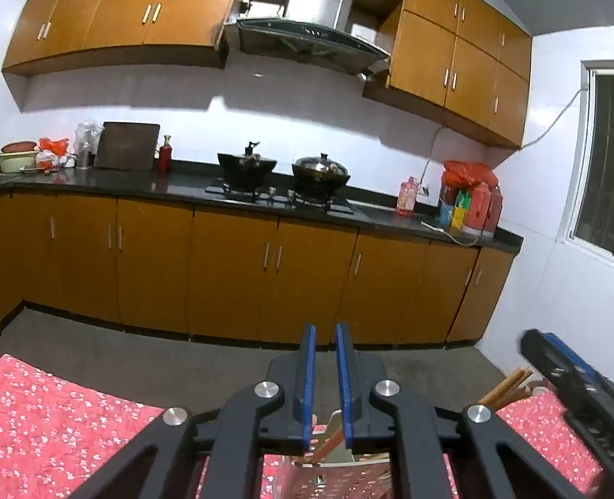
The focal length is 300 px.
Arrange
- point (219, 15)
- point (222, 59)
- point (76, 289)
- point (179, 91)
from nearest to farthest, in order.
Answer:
1. point (219, 15)
2. point (76, 289)
3. point (222, 59)
4. point (179, 91)

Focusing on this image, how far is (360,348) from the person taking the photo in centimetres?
166.9

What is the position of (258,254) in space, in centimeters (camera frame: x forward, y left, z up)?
(134.9, 22.0, -2.0)

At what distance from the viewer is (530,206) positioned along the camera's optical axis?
61.45 inches

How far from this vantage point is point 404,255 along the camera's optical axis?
149.2 centimetres

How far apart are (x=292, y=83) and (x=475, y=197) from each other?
4.550 ft

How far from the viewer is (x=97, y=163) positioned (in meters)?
1.486

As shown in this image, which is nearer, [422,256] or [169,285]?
[169,285]

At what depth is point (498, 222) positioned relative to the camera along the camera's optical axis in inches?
72.87

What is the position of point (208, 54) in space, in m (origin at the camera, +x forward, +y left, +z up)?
(1.278, 0.538, 1.041)

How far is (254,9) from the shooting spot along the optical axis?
141.0 centimetres

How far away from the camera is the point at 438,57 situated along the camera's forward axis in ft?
4.466

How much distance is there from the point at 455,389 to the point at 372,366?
67.75 inches

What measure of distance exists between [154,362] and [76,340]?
1.581ft

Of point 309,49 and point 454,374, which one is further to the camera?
point 454,374

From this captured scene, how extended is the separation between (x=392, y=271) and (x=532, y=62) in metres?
1.977

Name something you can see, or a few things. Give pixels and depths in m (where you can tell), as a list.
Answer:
- perforated metal utensil holder (331, 488): 0.229 m
- red floral tablecloth (46, 442)

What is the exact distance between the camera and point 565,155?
126.2 cm
